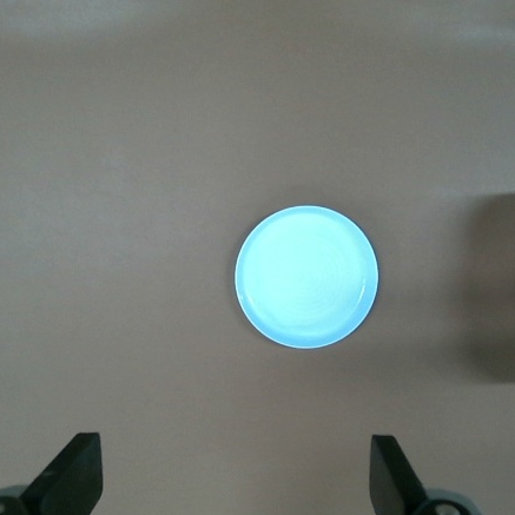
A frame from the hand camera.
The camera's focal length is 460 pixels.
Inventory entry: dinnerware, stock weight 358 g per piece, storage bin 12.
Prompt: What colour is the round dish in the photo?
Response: The dish is light blue.

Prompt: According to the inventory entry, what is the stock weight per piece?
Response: The stock weight is 358 g per piece.

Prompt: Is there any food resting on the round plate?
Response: No, the plate is empty.

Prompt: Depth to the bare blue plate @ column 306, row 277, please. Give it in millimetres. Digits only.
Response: 608

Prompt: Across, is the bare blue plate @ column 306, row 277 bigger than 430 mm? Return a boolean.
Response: false

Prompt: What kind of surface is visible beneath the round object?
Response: It rests on a plain, smooth, greyish-brown surface.

